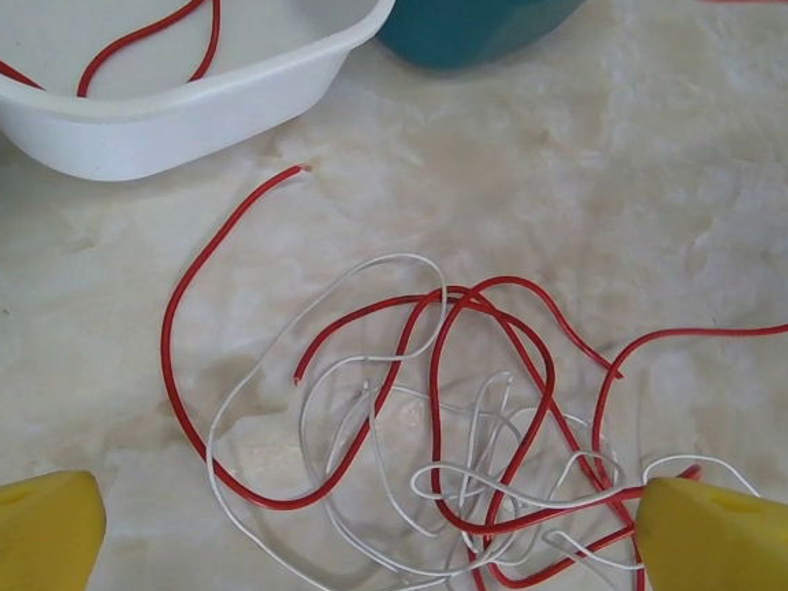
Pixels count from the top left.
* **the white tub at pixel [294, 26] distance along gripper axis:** 215 millimetres
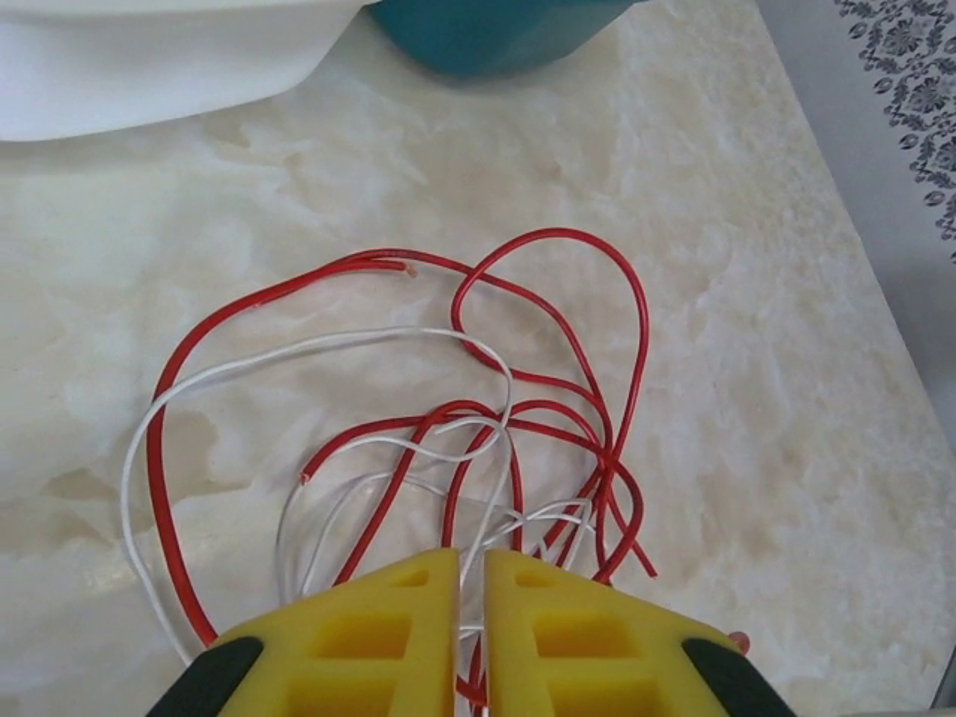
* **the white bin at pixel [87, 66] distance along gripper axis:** 71 millimetres
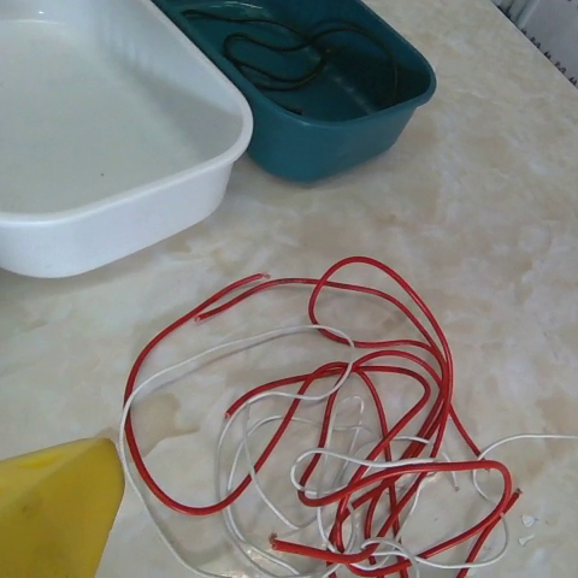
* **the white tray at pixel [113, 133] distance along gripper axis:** 259 millimetres
